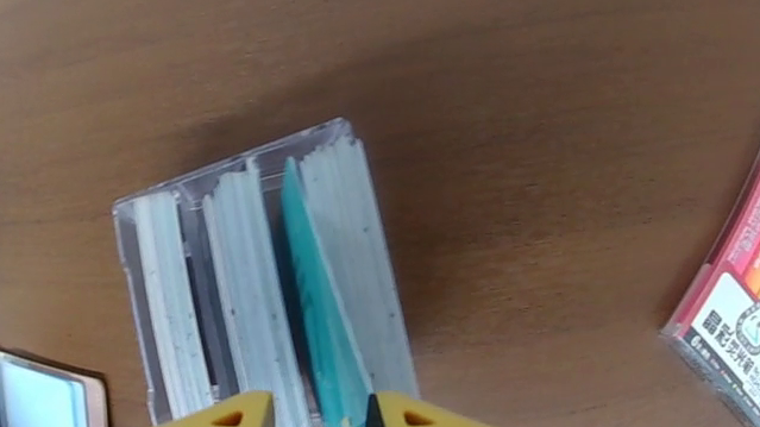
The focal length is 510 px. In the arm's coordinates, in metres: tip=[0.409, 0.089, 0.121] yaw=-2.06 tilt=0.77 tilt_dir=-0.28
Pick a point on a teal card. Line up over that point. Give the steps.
Teal card: pixel (311, 313)
Going straight down, the gripper lands at: (373, 369)
Offset right in the image ≈ -0.020 m
Offset up in the image ≈ 0.014 m
Image right, in the arm's axes = (cos(yaw), sin(yaw)) = (cos(-2.06), sin(-2.06)) = (-0.470, -0.883)
Image up, in the arm's axes = (-sin(yaw), cos(yaw)) = (0.883, -0.470)
Move = offset right × image right + offset up × image up = -0.020 × (-0.470, -0.883) + 0.014 × (0.883, -0.470) = (0.022, 0.011) m
New position = tip + move = (0.409, 0.089) + (0.022, 0.011) = (0.431, 0.100) m
Length of the move = √(0.022² + 0.011²) = 0.025 m
Lined up before moving (within 0.02 m)? 0.025 ≥ 0.02, so no
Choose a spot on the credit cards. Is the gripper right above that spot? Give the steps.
Credit cards: pixel (347, 252)
Going straight down, the gripper lands at: (373, 369)
Offset right in the image ≈ -0.008 m
Offset up in the image ≈ 0.031 m
Image right, in the arm's axes = (cos(yaw), sin(yaw)) = (cos(-2.06), sin(-2.06)) = (-0.470, -0.883)
Image up, in the arm's axes = (-sin(yaw), cos(yaw)) = (0.883, -0.470)
Move = offset right × image right + offset up × image up = -0.008 × (-0.470, -0.883) + 0.031 × (0.883, -0.470) = (0.031, -0.008) m
New position = tip + move = (0.409, 0.089) + (0.031, -0.008) = (0.440, 0.081) m
Length of the move = √(0.031² + (-0.008)²) = 0.032 m
Lined up (within 0.02 m)? 0.032 ≥ 0.02, so no
